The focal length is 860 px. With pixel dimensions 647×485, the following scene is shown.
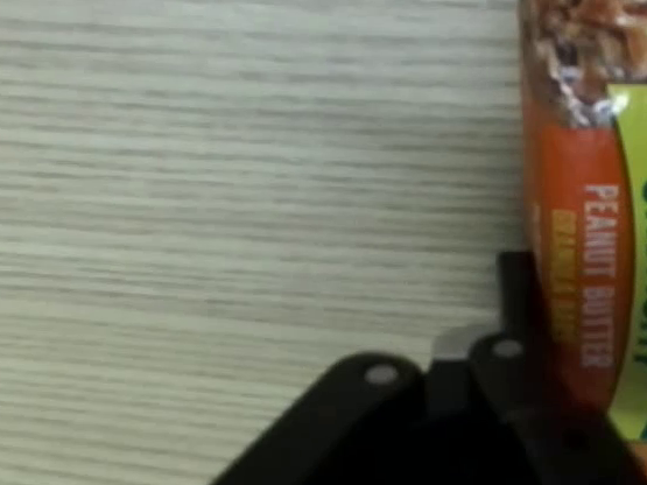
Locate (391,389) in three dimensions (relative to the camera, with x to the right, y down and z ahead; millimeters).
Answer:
(9, 20, 117)

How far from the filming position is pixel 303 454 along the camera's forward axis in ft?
0.349

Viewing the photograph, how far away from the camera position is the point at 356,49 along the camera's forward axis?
16.7cm

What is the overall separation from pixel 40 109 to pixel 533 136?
4.21 inches

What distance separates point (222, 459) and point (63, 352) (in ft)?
0.147

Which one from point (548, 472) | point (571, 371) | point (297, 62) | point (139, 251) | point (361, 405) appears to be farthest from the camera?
point (139, 251)

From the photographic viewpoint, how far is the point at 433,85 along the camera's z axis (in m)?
0.167

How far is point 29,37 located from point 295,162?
0.189ft

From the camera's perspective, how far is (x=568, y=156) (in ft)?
0.422

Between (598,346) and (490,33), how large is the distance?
0.063 meters

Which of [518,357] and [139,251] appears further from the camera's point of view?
[139,251]

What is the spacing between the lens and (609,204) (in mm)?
129

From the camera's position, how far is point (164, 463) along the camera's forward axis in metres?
0.222

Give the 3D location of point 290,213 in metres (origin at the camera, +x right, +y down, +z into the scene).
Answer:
(-0.006, -0.006, 0.186)

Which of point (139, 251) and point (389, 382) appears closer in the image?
point (389, 382)

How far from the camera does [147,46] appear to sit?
0.584 ft

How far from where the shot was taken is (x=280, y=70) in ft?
0.568
